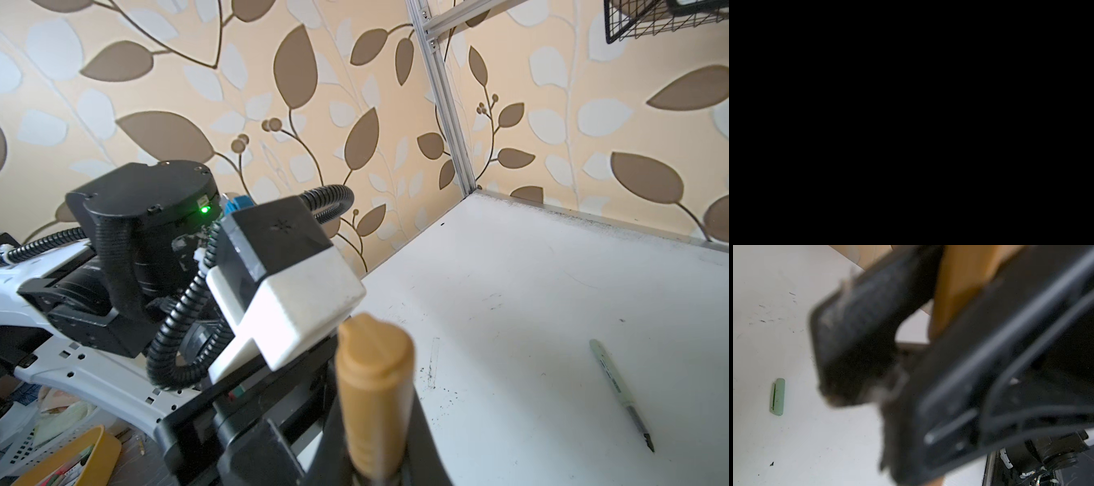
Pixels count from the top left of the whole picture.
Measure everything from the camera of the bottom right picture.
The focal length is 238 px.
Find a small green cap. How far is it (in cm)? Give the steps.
Location: (776, 397)
Edge pixels: (776, 415), (778, 378)
Span in the image = √((778 − 776)² + (415 − 378)²) = 37 px
True span ≈ 5.7 cm
Distance = focal length × true span ÷ span in the image = 238 × 5.7 ÷ 37 = 36.7 cm
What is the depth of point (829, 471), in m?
0.335
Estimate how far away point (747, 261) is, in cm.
50.4
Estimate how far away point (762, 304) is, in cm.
45.7
